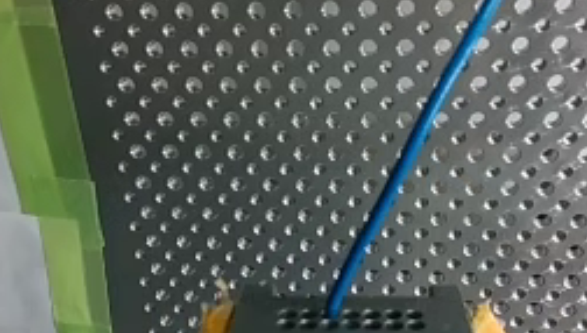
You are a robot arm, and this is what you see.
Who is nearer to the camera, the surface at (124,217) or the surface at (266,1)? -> It's the surface at (266,1).
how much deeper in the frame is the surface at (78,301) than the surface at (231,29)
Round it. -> Approximately 8 centimeters.
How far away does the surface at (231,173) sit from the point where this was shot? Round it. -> 42 centimeters, roughly.
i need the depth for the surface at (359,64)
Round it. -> About 39 centimeters.
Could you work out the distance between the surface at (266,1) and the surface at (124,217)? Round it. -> About 16 centimeters.
